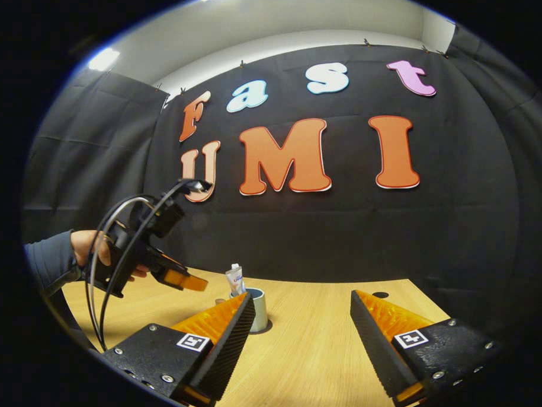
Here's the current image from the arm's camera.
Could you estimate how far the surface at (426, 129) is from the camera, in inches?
It's about 17.8 inches away.
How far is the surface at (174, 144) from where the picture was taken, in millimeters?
I'd say 991 millimeters.
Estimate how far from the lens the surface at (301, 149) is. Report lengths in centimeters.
64.6 centimeters, roughly.
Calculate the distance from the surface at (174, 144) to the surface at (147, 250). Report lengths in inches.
~37.2 inches
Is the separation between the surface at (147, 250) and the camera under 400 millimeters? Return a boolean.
True
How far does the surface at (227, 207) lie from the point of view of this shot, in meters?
Roughly 0.800 meters.
